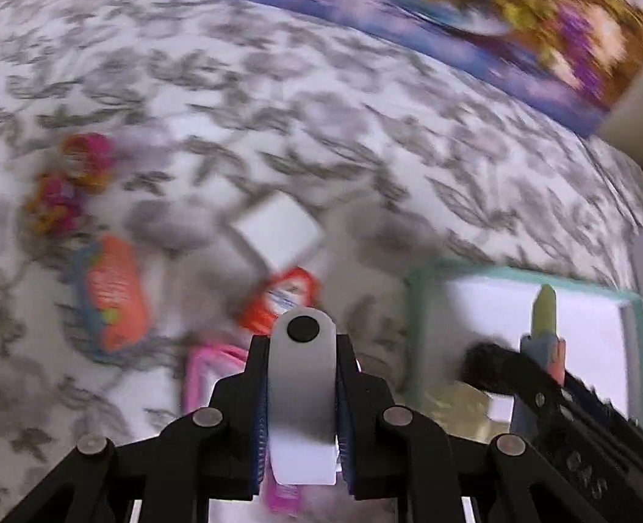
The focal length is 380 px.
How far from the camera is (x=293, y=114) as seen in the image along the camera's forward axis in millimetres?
282

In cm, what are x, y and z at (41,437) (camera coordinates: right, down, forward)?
(-16.6, 10.9, 16.0)

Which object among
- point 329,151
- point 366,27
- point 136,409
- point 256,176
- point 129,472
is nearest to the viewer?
point 129,472

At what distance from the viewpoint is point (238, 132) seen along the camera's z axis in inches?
10.65

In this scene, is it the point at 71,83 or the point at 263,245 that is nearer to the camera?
the point at 263,245

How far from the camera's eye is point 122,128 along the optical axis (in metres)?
0.238

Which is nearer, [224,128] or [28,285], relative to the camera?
[28,285]

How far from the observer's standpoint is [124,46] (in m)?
0.283

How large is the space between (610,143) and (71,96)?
2.332 ft

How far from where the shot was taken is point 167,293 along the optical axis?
0.215 m

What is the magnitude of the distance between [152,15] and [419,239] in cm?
35.3

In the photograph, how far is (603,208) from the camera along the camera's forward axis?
365 mm

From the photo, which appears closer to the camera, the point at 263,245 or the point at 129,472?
the point at 129,472

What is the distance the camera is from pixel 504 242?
0.296m

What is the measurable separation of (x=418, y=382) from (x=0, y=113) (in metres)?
0.401

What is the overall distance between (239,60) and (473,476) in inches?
13.65

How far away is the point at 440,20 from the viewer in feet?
1.104

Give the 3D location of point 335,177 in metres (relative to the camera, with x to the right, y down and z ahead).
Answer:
(0.011, -0.062, 0.276)

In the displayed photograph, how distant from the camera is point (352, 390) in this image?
0.090 metres

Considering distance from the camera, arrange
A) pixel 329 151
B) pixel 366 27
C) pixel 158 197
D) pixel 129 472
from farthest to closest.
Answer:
pixel 366 27
pixel 329 151
pixel 158 197
pixel 129 472

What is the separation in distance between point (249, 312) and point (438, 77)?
0.324m

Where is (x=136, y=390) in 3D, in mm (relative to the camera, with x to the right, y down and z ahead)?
(-106, 76, 190)

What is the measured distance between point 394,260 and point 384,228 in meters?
0.025
